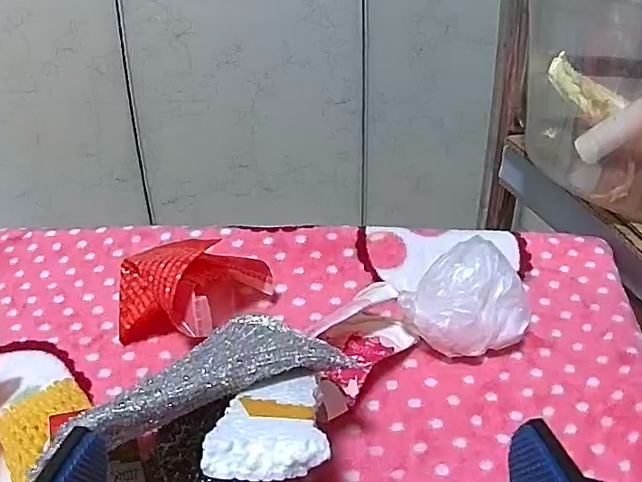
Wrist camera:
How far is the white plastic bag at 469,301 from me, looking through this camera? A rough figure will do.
roughly 28 cm
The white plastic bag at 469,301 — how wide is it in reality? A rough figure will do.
roughly 6 cm
